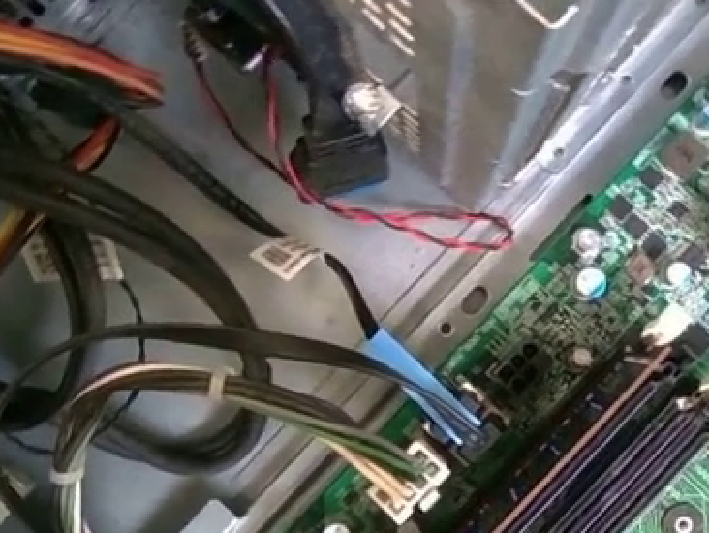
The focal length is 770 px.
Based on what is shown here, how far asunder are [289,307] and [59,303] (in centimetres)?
6.9

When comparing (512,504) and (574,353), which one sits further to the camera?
(574,353)

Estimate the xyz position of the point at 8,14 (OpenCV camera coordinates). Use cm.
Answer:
(-9.3, -6.7, 22.3)

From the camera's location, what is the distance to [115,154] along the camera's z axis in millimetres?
235

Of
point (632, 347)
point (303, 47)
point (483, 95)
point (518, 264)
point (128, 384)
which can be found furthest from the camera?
point (518, 264)

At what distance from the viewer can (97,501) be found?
0.754 feet

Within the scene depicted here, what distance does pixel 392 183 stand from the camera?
0.23 meters

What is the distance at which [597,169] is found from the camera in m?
0.22

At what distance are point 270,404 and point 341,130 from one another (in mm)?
60

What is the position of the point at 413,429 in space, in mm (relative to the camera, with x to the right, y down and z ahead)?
(16, 45, 208)

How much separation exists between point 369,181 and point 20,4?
111 millimetres

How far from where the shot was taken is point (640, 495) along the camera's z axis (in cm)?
19.6

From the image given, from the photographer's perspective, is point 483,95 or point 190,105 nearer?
point 483,95

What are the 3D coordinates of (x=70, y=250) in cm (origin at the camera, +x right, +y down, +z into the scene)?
(-6.9, -0.3, 19.4)

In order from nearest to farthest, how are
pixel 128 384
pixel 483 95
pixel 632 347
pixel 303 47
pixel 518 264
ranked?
pixel 483 95 → pixel 303 47 → pixel 128 384 → pixel 632 347 → pixel 518 264

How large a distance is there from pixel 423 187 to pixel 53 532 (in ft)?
0.43

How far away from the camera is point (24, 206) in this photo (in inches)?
6.46

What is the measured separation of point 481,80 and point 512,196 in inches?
4.45

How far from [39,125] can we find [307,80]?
4.46 inches

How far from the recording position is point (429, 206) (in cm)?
22.6

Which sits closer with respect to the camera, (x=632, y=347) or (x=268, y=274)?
(x=632, y=347)

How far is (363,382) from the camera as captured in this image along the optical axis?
221 millimetres

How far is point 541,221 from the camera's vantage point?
22.1 centimetres
